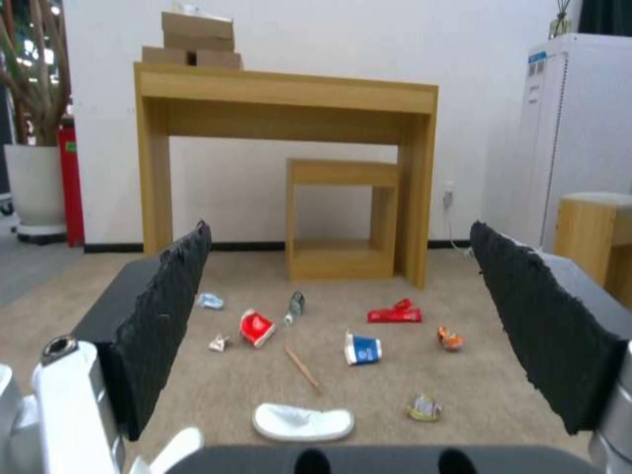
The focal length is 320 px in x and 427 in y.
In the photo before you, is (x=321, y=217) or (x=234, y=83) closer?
(x=234, y=83)

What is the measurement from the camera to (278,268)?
5.968 feet

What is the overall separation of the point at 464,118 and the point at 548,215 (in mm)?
734

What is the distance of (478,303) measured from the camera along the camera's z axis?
152.2cm

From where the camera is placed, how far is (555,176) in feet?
5.702

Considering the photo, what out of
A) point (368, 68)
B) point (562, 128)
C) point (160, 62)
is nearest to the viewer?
point (160, 62)

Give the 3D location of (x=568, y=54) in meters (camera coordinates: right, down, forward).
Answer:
(1.306, -0.708, 1.631)

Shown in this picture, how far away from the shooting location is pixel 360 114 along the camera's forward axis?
1.791 metres

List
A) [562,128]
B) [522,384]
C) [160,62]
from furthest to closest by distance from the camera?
[562,128]
[160,62]
[522,384]

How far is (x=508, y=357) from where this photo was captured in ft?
3.721

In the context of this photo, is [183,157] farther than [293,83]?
Yes

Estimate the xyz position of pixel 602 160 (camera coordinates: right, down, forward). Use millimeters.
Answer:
(1596, -319, 1754)

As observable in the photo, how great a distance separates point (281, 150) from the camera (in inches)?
80.53

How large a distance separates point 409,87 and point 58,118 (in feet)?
7.470

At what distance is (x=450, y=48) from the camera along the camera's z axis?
6.915 feet

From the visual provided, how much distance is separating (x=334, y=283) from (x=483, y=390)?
32.52 inches

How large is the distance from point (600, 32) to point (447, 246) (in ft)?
5.291

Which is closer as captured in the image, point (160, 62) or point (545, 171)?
point (160, 62)

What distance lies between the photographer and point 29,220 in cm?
199.7

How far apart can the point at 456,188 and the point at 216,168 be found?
1.660 m

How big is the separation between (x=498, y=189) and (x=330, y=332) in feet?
5.814

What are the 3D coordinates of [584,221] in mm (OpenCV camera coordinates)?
(1234, -51, 1445)

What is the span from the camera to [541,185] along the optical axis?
1781 millimetres
